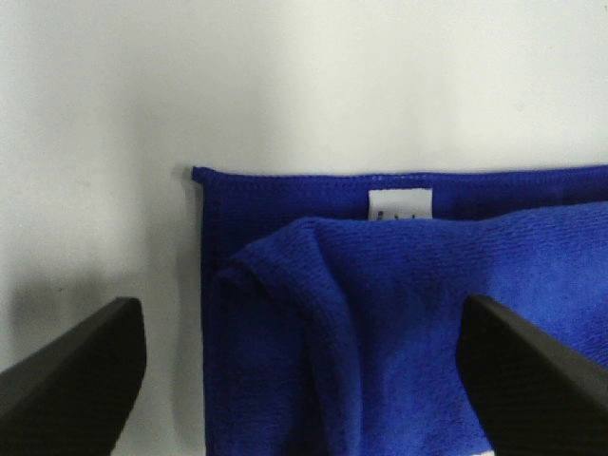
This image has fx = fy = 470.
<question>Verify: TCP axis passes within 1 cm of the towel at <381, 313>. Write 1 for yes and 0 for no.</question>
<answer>0</answer>
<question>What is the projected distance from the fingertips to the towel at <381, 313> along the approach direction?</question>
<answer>0.8 cm.</answer>
